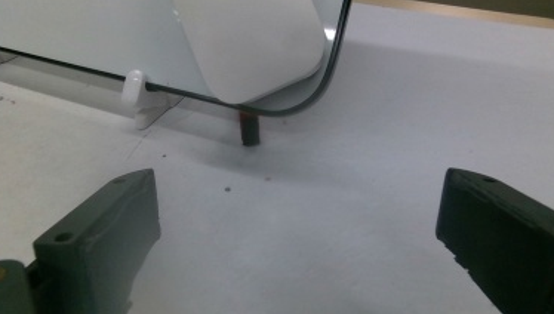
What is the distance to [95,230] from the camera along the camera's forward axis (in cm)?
6.5

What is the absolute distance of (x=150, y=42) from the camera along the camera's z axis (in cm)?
19.2

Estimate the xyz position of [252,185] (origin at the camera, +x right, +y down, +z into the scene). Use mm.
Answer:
(-13, 16, 176)

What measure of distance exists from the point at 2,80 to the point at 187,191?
0.643 feet

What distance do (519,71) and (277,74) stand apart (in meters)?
0.217

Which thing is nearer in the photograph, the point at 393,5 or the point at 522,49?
the point at 522,49

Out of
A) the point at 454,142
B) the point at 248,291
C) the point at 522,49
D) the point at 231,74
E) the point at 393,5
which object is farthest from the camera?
the point at 393,5

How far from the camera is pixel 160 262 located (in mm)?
144

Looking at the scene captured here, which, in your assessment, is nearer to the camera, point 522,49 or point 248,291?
point 248,291

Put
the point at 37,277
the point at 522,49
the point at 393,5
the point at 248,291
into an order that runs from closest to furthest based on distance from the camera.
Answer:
the point at 37,277, the point at 248,291, the point at 522,49, the point at 393,5

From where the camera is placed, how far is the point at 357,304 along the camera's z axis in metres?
0.133

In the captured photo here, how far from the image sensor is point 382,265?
0.477 ft

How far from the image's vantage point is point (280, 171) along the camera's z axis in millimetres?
184

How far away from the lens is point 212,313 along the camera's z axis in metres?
0.129

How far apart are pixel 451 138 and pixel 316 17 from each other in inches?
4.62

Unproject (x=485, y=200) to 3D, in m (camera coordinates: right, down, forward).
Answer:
(0.050, 0.010, 0.077)

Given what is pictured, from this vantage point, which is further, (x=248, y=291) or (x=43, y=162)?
(x=43, y=162)

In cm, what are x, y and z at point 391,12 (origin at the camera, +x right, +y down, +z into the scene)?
(12.0, -15.2, 34.2)

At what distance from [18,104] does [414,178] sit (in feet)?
0.879

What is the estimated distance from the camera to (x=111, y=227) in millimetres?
69

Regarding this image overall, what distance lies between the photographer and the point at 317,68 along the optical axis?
164 mm

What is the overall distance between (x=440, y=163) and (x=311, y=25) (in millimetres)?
109

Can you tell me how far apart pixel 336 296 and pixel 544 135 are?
7.10 inches
